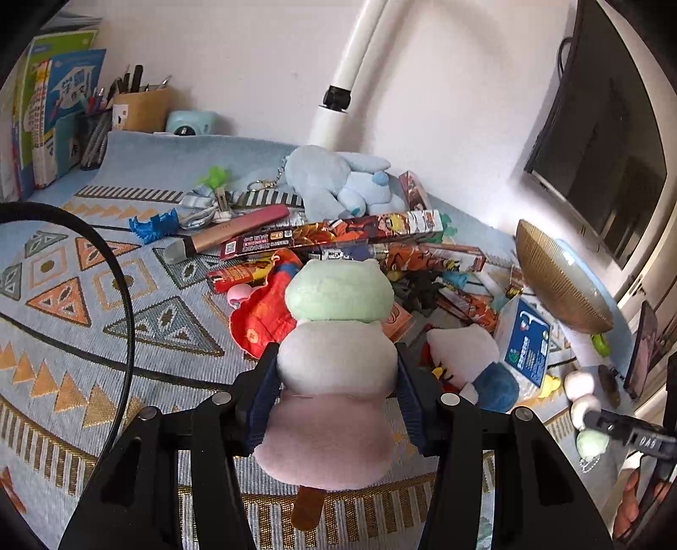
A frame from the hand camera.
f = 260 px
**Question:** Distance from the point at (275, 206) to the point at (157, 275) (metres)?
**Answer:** 0.115 metres

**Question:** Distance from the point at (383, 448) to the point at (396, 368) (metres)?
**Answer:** 0.033 metres

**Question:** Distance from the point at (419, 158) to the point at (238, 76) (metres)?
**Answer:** 0.327 metres

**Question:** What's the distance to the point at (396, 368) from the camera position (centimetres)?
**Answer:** 10.0 centimetres

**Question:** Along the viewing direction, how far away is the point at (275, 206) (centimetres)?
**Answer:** 21.6 centimetres

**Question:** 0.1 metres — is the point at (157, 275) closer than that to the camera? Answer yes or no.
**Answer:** no

